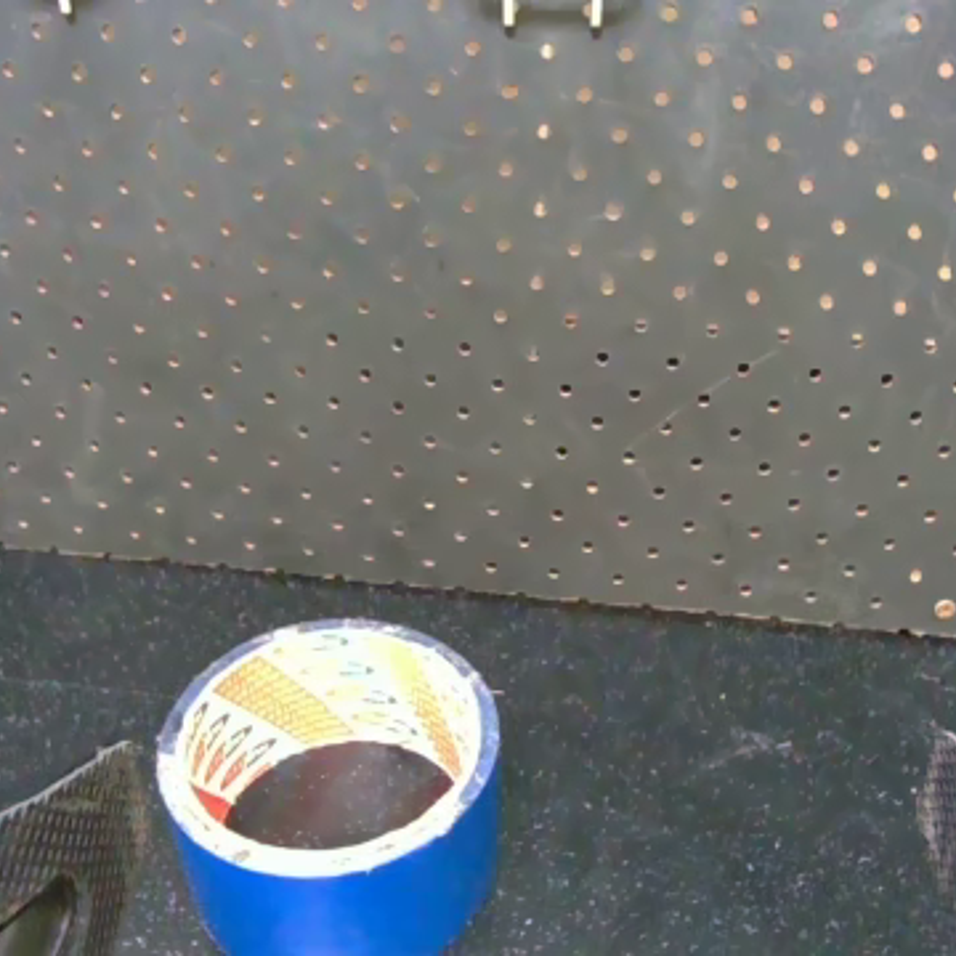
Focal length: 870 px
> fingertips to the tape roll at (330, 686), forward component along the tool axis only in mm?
141 millimeters
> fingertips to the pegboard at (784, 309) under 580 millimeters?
yes
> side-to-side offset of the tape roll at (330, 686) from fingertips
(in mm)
left 68 millimeters
